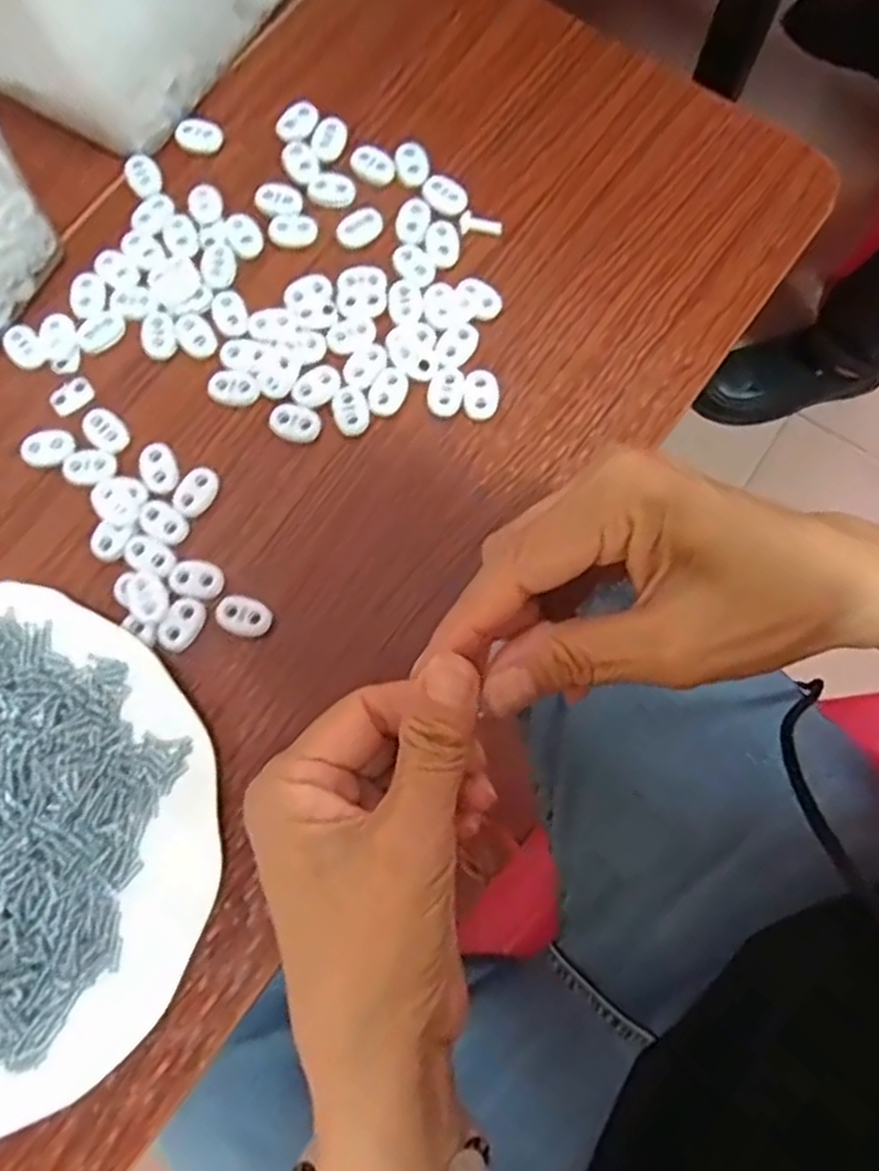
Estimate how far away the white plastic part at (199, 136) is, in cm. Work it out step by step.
Endpoints: (174, 136), (224, 136)
Actual size ≈ 2.5 cm
Size in the image = 224 − 174 = 50 px
Focal length ≈ 750 px
Distance = focal length × actual size / size in the image = 750 × 2.5 / 50 = 37.5 cm
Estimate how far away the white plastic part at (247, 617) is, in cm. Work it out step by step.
Endpoints: (214, 617), (273, 617)
Actual size ≈ 2.4 cm
Size in the image = 273 − 214 = 59 px
Distance = focal length × actual size / size in the image = 750 × 2.4 / 59 = 30.5 cm
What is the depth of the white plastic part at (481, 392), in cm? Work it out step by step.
Endpoints: (480, 369), (480, 422)
Actual size ≈ 2.3 cm
Size in the image = 422 − 369 = 53 px
Distance = focal length × actual size / size in the image = 750 × 2.3 / 53 = 32.5 cm
